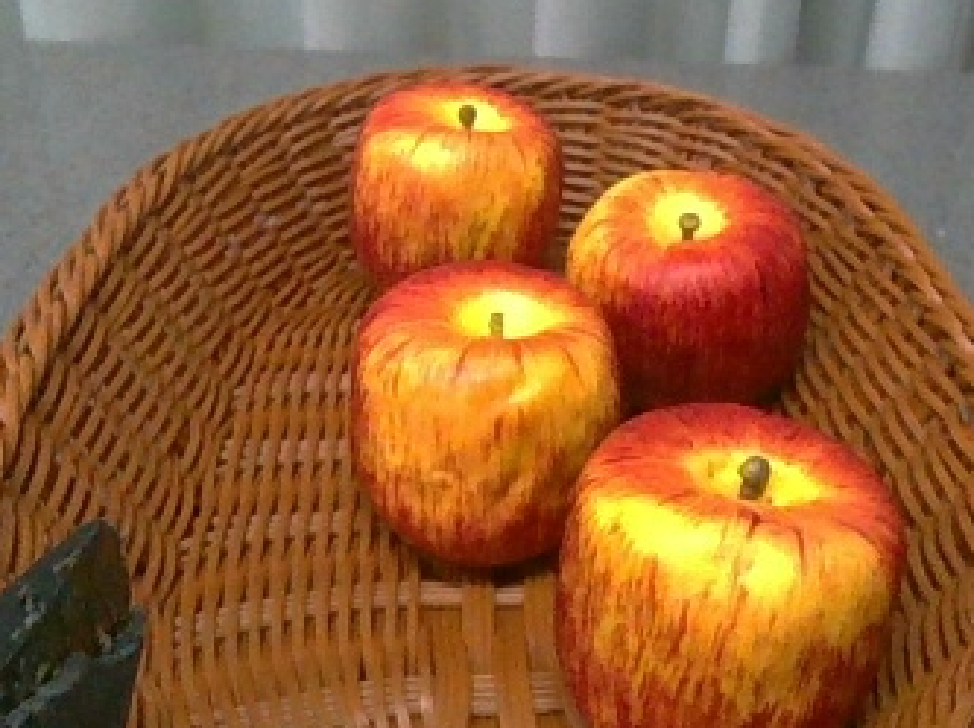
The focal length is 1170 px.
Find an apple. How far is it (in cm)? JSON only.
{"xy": [735, 542], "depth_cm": 20.3}
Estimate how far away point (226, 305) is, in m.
0.370
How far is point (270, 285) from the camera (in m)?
0.392
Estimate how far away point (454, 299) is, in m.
0.284
